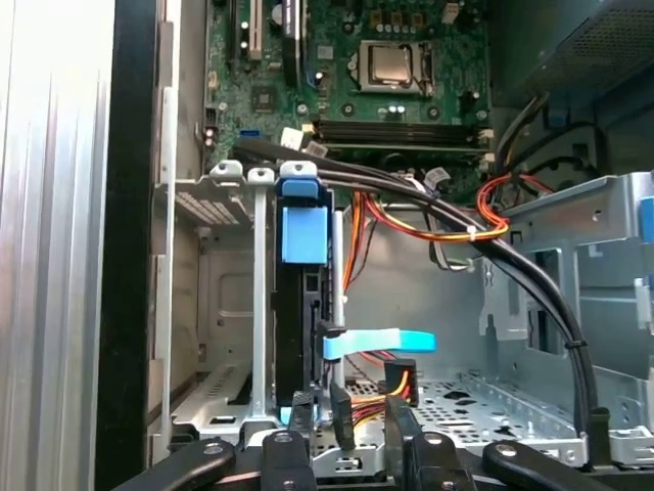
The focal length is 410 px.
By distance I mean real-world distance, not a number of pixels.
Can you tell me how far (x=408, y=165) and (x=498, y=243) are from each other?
99 millimetres

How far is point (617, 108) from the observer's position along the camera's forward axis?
0.341 metres

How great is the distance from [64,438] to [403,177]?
34.2 cm

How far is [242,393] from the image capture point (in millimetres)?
237

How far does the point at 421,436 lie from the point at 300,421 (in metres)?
0.039

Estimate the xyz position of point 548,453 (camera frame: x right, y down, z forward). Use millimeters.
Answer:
(100, 92, 181)

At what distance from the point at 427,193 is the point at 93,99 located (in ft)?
0.969

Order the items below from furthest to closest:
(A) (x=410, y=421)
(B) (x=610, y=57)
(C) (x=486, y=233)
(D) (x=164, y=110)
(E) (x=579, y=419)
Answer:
1. (B) (x=610, y=57)
2. (C) (x=486, y=233)
3. (E) (x=579, y=419)
4. (D) (x=164, y=110)
5. (A) (x=410, y=421)

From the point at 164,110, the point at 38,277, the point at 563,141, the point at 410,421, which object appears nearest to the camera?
the point at 410,421

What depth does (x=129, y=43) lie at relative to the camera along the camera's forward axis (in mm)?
174

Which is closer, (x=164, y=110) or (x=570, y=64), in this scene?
(x=164, y=110)

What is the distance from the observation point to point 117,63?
0.173 meters

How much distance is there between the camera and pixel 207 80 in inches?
13.20

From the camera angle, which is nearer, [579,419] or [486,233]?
[579,419]

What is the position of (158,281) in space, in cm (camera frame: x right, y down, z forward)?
(-7.3, 1.3, 17.4)

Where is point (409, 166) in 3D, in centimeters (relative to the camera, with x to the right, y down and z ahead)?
(6.5, -6.7, 32.0)

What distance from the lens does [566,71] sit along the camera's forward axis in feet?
1.001

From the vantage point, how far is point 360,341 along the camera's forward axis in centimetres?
15.9

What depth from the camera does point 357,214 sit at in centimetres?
27.8

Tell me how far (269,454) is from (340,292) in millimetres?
101

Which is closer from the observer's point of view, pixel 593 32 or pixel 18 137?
pixel 593 32

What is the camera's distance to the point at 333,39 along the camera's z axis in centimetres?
34.8

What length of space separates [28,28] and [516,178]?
431 mm
